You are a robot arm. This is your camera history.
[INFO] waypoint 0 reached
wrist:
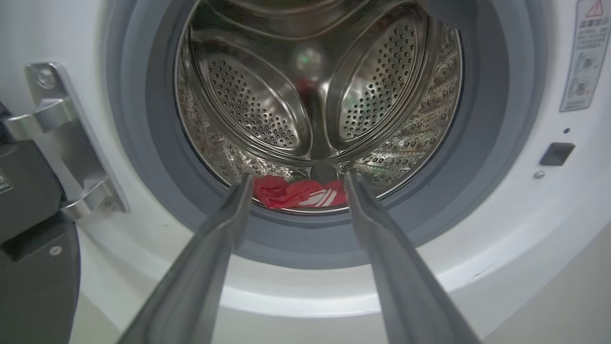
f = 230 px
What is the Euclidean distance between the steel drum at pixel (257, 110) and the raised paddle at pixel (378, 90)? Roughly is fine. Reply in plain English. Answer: That's roughly 30 centimeters.
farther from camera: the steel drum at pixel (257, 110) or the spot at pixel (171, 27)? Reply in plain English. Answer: The steel drum at pixel (257, 110) is more distant.
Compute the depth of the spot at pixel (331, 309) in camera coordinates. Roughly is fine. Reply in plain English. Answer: Looks like 32 centimeters.
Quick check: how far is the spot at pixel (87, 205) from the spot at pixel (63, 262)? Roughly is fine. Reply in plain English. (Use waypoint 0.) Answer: approx 5 centimeters
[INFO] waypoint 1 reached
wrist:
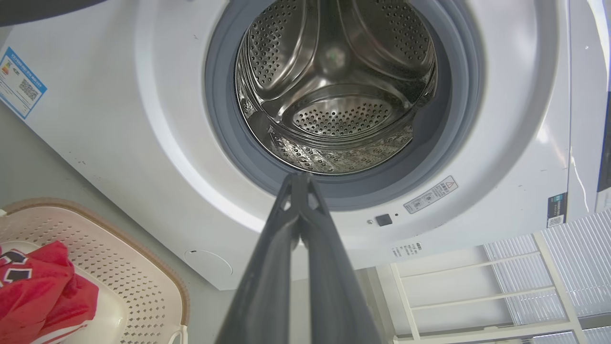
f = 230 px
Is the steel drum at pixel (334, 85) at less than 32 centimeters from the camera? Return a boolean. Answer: False
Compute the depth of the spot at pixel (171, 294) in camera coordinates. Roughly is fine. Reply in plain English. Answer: About 39 centimeters.
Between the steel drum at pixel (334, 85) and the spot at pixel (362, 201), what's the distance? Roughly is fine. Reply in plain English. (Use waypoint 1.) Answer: roughly 40 centimeters
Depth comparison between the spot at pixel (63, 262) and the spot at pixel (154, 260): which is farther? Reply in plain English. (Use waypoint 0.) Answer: the spot at pixel (154, 260)
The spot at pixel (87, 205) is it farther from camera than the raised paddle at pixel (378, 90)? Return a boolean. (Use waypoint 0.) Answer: False
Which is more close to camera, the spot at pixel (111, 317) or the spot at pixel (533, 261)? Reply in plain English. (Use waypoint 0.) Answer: The spot at pixel (533, 261), it seems.
